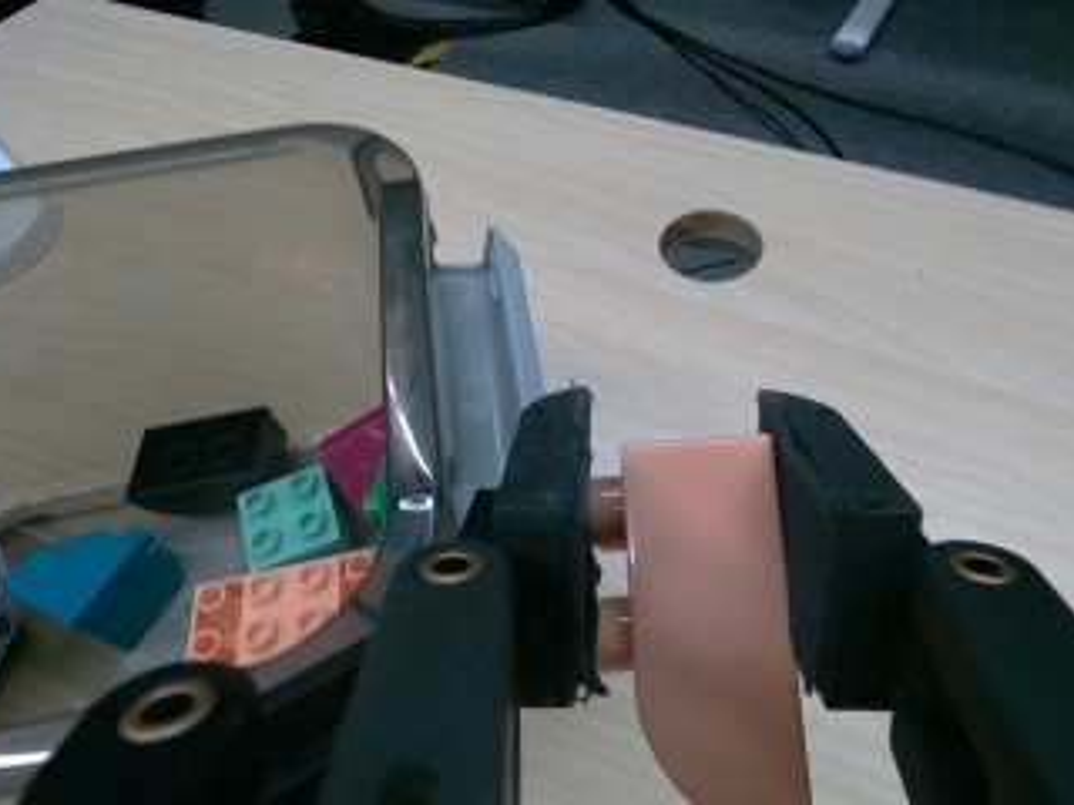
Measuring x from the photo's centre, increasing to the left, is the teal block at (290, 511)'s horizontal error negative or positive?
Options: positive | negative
positive

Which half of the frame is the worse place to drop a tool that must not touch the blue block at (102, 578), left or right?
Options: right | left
left

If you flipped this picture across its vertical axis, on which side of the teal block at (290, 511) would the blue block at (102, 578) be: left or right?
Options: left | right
right

